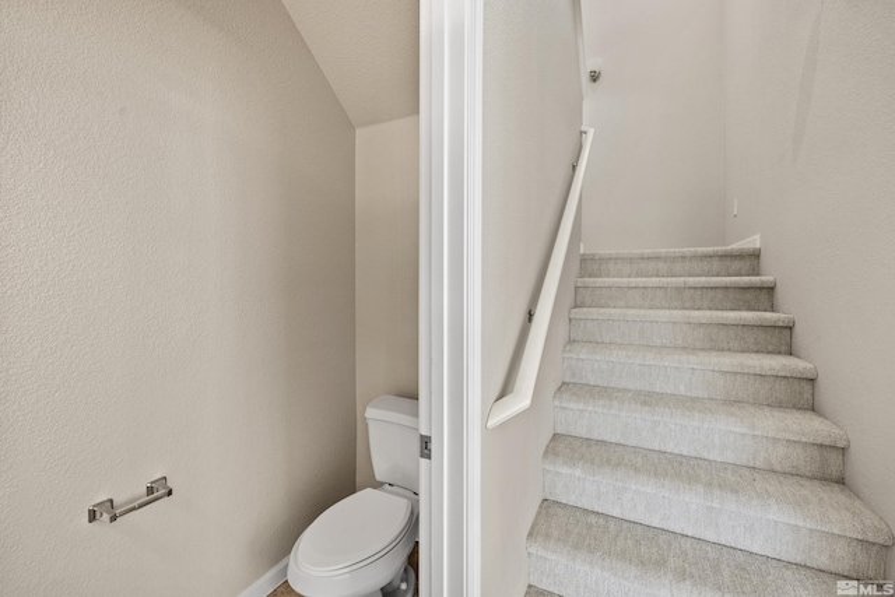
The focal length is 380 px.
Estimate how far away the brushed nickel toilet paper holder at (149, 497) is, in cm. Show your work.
Endpoints: (87, 520), (171, 486)
Actual span ≈ 26.3 cm
Span in pixels = sqrt((171 - 87)^2 + (520 - 486)^2) = 91 px
Distance from the camera = focal length * actual span / span in pixels = 380 * 26.3 / 91 = 109.8 cm
